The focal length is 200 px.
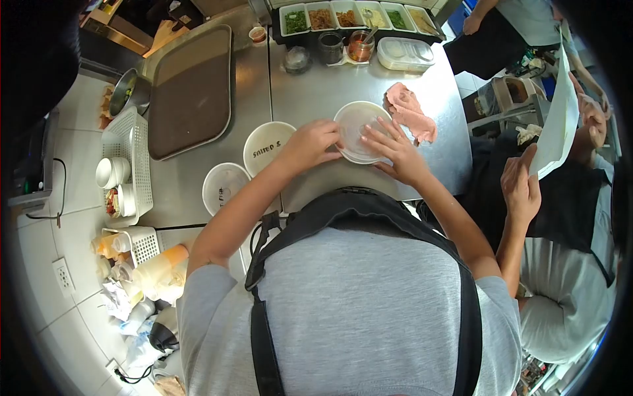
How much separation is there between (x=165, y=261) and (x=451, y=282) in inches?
25.20

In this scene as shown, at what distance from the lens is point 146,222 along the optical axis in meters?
0.495

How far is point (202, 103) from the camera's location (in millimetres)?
478

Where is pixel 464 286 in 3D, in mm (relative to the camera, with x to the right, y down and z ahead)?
(142, 77, 148)

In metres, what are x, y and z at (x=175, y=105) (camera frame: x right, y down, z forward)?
(-0.466, -0.332, 0.477)

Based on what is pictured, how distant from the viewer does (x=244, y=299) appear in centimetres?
18.0

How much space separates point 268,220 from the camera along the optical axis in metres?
0.219

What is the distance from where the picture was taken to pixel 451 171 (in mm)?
475

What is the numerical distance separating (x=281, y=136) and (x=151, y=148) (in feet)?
1.666

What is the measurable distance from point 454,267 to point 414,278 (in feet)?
0.156

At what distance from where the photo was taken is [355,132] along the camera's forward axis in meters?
0.395

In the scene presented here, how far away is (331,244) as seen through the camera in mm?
200

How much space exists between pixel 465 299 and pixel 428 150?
0.438 metres

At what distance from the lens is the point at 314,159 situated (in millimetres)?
354

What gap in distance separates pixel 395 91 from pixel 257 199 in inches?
17.54

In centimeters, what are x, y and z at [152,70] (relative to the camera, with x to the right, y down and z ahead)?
(-64.7, -53.4, 44.5)

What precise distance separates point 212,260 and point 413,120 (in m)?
0.528

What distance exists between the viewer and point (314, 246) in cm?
19.6
